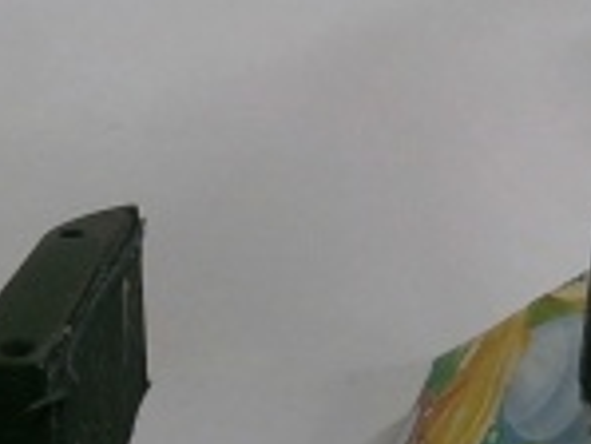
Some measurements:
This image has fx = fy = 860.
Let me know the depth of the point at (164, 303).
That's 20.7 cm.

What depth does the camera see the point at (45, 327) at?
About 7.6 cm from the camera.

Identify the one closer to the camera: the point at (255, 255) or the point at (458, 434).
That would be the point at (458, 434).

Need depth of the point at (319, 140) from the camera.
The point at (319, 140) sits about 25.2 cm away.

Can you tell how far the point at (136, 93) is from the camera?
Approximately 23.8 cm.

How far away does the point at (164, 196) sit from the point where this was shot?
Depth: 22.3 cm.

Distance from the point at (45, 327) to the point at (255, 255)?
Approximately 14.8 cm.

